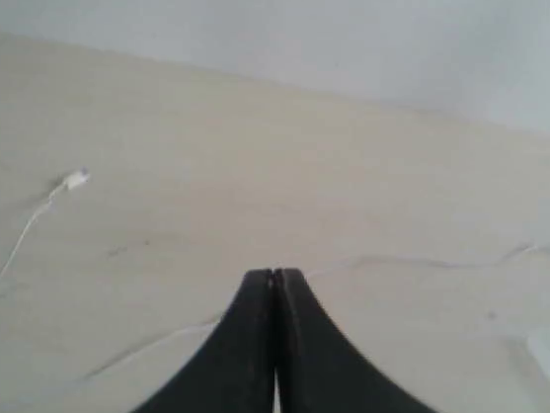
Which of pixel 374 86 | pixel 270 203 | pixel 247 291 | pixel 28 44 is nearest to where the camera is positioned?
pixel 247 291

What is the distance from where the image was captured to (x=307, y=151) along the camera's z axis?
1.853 ft

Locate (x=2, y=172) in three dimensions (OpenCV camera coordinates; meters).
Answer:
(-0.230, -0.029, 0.410)

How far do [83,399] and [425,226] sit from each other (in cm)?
35.4

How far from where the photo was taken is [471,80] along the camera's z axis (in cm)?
71.6

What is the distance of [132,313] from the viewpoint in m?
0.336

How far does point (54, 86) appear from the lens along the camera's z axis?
538 millimetres

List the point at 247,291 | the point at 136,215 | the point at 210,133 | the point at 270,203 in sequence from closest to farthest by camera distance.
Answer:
the point at 247,291 < the point at 136,215 < the point at 270,203 < the point at 210,133

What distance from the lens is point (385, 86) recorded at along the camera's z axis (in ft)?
2.314

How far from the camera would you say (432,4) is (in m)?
0.632

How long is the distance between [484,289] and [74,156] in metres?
0.395

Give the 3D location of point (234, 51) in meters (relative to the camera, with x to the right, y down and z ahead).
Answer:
(-0.055, -0.208, 0.643)

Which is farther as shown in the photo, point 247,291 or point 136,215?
point 136,215

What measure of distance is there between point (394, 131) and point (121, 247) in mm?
426

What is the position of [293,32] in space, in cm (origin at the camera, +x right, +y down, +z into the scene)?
(2.5, -23.2, 63.4)

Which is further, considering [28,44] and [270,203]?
[28,44]

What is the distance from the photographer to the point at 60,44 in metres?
0.617

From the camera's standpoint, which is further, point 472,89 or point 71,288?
point 472,89

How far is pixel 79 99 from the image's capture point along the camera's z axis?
0.529 metres

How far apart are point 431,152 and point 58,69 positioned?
0.477 metres

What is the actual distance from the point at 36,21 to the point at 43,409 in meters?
0.493

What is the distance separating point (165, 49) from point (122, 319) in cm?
41.4

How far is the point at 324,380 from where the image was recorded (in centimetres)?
7.3
